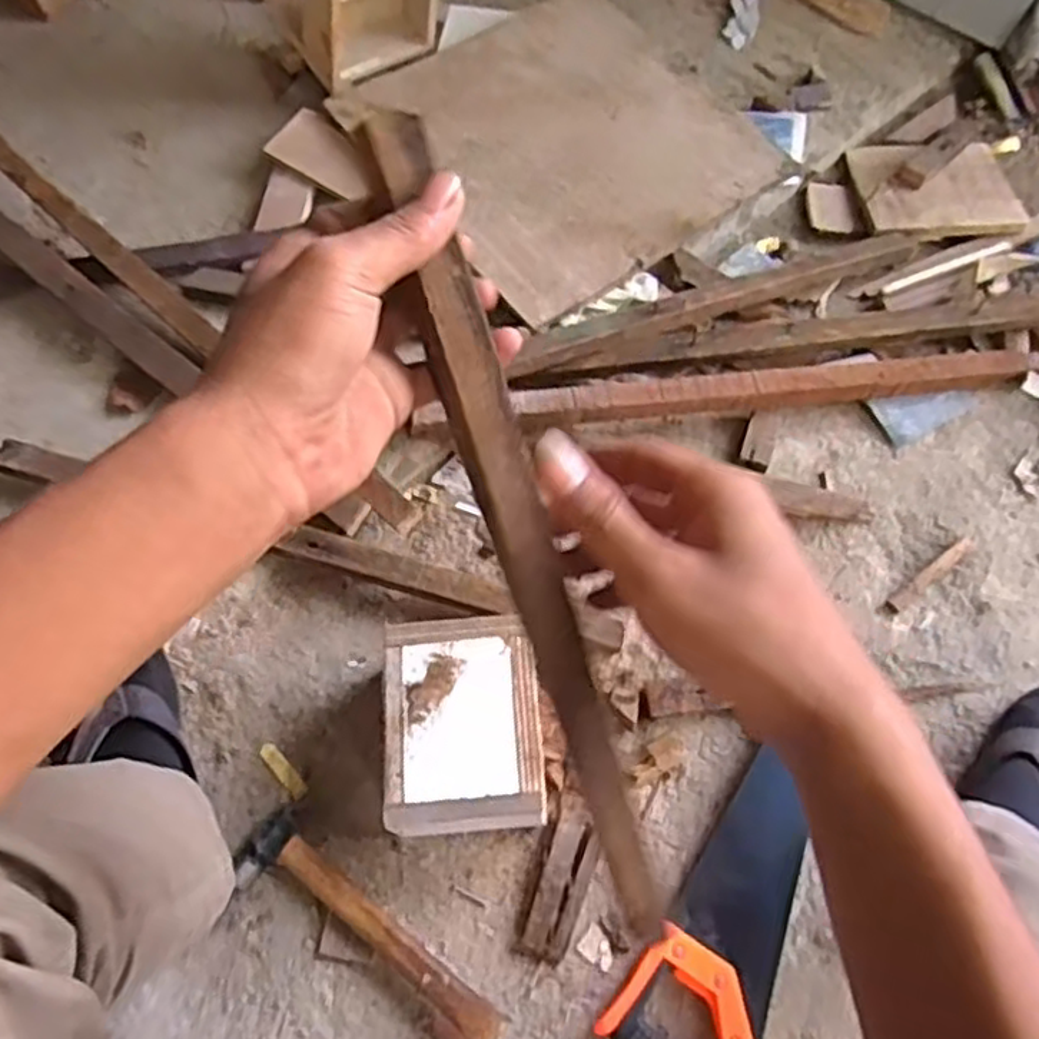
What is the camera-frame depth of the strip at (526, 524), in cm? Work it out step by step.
Edges: (386, 108), (646, 940)
Actual size parallel to the image plane ~ 35.4 cm
Apparent size = sqrt((646 - 386)**2 + (940 - 108)**2) = 872 px
Focal length ~ 880 px
Distance = focal length * actual size / apparent size = 880 * 35.4 / 872 = 35.7 cm
